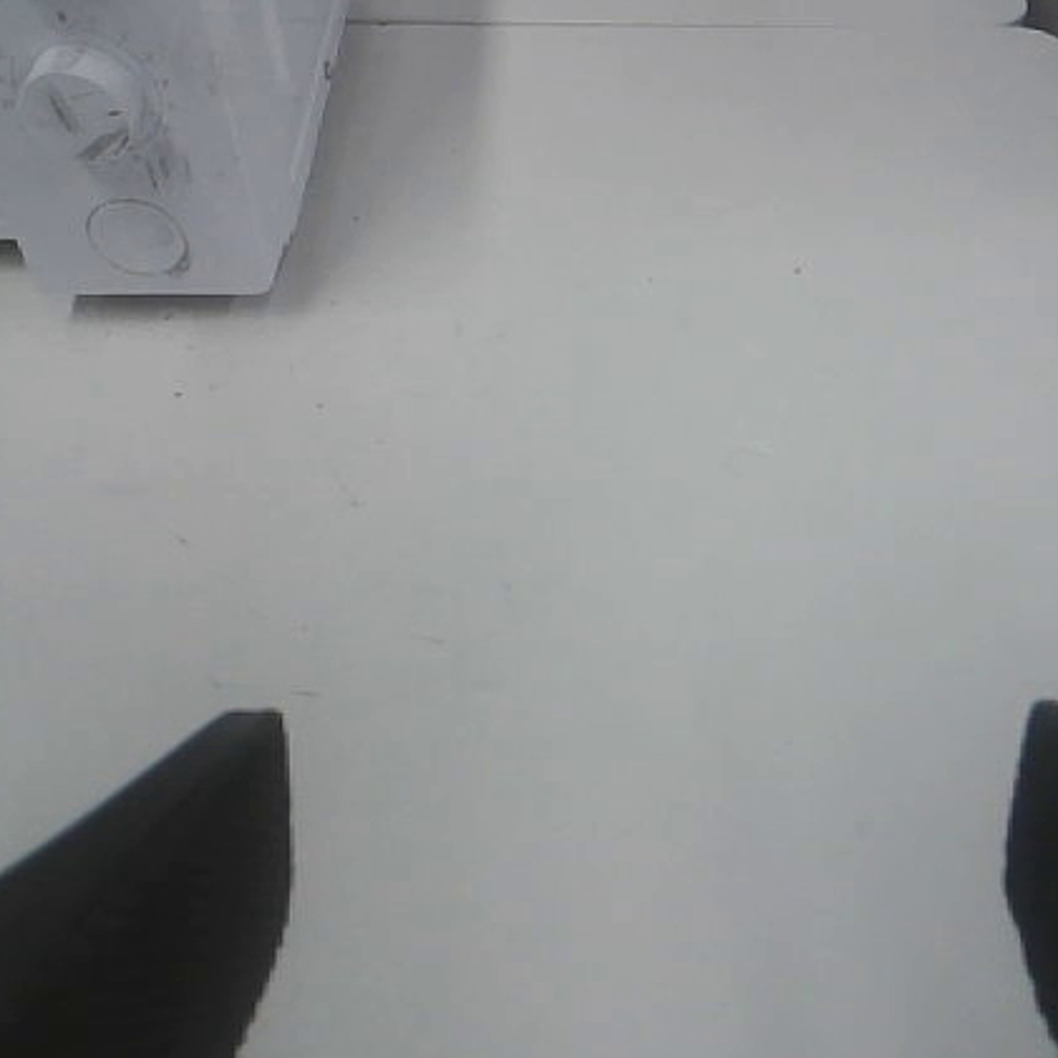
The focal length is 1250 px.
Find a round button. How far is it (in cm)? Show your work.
Pixel: (134, 235)
Edges: (89, 236), (185, 236)
Apparent size = 185 - 89 = 96 px
True size ~ 3.6 cm
Distance from the camera = focal length * true size / apparent size = 1250 * 3.6 / 96 = 46.9 cm
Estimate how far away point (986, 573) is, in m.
0.45
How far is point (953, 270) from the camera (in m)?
0.57
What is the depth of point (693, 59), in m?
0.69
